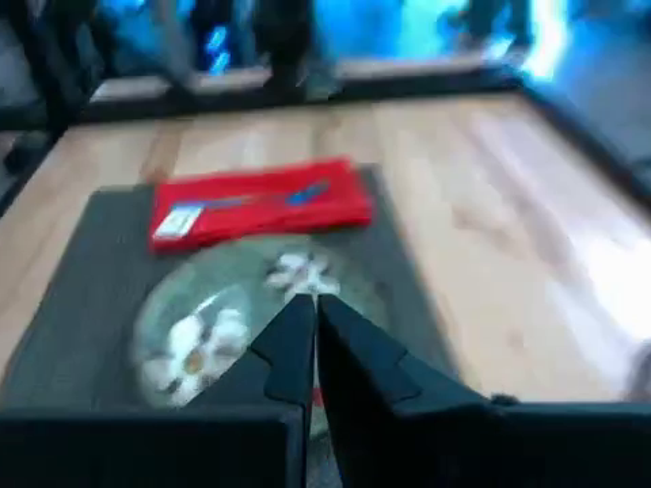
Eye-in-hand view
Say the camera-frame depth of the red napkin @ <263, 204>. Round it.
50 cm.
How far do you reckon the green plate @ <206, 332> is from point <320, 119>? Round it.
43 cm.
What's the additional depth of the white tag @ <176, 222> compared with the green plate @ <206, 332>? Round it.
10 cm.
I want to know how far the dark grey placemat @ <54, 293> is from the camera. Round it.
42 cm.
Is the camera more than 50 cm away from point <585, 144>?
Yes.
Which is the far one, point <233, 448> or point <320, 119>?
Point <320, 119>.
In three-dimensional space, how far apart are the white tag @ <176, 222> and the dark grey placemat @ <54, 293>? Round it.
14 cm.
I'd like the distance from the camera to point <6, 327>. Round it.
38 cm.
